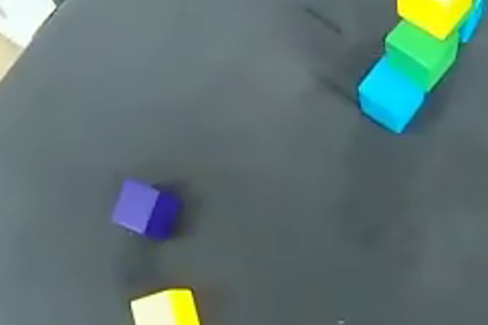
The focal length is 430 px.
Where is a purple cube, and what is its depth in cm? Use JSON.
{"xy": [144, 208], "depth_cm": 26.4}
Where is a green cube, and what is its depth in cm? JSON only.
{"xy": [422, 57], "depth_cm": 20.7}
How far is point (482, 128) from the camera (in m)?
0.246
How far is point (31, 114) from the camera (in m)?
0.352
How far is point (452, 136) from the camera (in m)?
0.251
